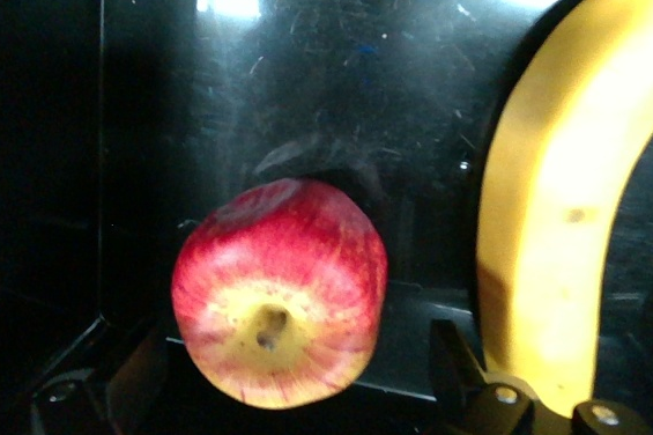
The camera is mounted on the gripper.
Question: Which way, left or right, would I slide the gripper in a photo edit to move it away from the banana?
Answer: left

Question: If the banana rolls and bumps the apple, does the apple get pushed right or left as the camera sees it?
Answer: left

